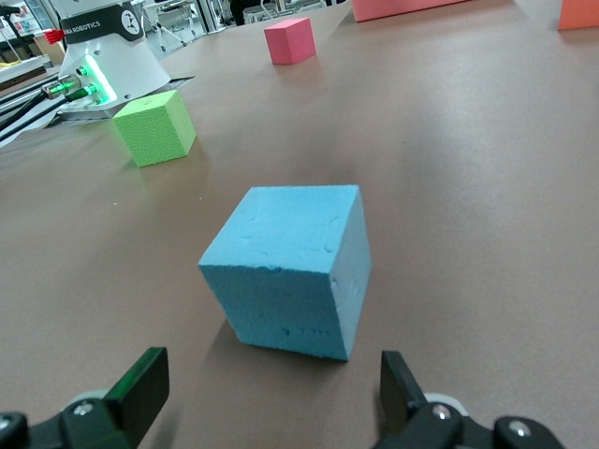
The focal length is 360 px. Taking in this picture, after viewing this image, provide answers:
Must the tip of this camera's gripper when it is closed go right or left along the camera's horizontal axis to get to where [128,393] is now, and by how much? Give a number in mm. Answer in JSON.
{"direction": "left", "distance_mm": 45}

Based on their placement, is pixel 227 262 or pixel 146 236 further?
pixel 146 236

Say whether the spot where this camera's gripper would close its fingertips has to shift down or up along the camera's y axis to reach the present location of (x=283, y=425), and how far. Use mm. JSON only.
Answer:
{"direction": "down", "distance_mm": 26}

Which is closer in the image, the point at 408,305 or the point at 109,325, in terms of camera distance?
the point at 408,305

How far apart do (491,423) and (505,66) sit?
413 mm

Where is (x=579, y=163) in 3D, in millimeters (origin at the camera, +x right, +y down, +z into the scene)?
(193, -44, 249)

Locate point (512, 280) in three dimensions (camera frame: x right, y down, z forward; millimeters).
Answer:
(109, 28, 186)

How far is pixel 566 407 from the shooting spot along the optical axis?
136mm

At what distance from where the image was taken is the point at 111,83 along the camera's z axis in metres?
0.631

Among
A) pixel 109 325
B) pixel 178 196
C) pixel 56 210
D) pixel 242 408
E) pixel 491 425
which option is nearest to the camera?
pixel 491 425

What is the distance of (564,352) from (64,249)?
35.9 centimetres

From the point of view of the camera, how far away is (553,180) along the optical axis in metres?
0.241

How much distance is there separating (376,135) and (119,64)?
0.513 meters

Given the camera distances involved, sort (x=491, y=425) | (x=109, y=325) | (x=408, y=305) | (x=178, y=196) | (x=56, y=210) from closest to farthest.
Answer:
(x=491, y=425)
(x=408, y=305)
(x=109, y=325)
(x=178, y=196)
(x=56, y=210)

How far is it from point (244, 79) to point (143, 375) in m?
0.595

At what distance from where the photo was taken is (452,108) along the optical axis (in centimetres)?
36.2

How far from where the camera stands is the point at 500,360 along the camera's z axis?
0.155 meters

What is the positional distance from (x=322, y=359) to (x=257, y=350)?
0.035 m

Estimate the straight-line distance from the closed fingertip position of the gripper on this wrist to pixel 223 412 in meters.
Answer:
0.036

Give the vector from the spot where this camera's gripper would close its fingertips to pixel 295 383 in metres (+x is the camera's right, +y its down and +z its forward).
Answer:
(0.008, 0.014, 0.005)

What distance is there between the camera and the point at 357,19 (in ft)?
2.632

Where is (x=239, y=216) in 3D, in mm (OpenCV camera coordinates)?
(-31, -5, 180)

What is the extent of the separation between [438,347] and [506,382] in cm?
3.0

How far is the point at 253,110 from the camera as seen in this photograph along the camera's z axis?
49.0 cm

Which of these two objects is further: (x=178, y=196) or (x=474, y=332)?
(x=178, y=196)

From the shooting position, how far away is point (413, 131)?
34.1cm

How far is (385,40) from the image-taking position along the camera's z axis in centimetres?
62.7
